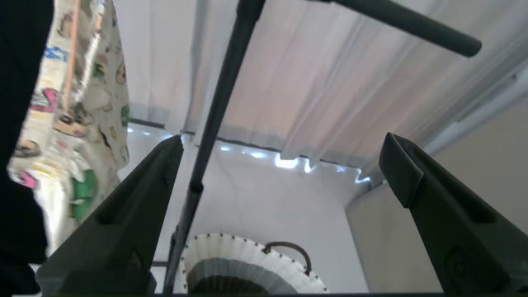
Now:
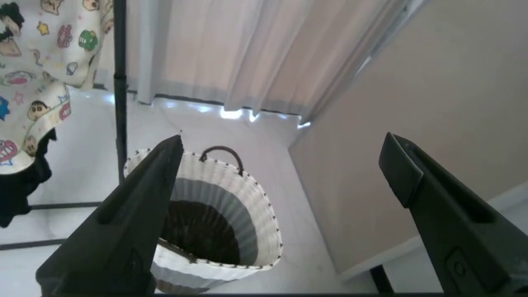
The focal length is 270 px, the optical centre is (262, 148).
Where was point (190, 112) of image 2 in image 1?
[245, 158]
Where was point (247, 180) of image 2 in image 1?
[314, 281]
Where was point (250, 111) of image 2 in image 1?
[306, 161]
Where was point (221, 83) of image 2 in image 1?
[281, 131]
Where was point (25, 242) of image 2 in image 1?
out of view
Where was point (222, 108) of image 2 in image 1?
[278, 155]
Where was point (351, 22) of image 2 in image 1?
[438, 81]
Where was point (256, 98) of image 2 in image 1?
[316, 149]
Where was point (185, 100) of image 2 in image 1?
[241, 144]
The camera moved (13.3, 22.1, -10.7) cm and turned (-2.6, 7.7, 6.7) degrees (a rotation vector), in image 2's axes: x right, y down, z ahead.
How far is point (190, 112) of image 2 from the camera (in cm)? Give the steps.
Same point in image 1: (245, 158)
Lens distortion: small
Corrected for the turn = (245, 158) rotated by (2.6, -7.7, -6.7) degrees = (209, 150)
Parallax in y = 150 - 112 = 38 px
Pixels from centre = 150 - 148 = 2 px
Depth = (focal length * move down - pixels from centre * move ahead) / parallax = (270 * 22.1 - 2 * (-10.7)) / 38 = (5967 - (-21.4)) / 38 = 5988.4 / 38 = 157.6 cm
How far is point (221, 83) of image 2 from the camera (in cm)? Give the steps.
Same point in image 1: (281, 131)
Lens distortion: small
Corrected for the turn = (281, 131) rotated by (2.6, -7.7, -6.7) degrees = (242, 119)
Parallax in y = 119 - 83 = 36 px
Pixels from centre = 119 - 148 = -29 px
Depth = (focal length * move down - pixels from centre * move ahead) / parallax = (270 * 22.1 - (-29) * (-10.7)) / 36 = (5967 - 310.3) / 36 = 5656.7 / 36 = 157.1 cm
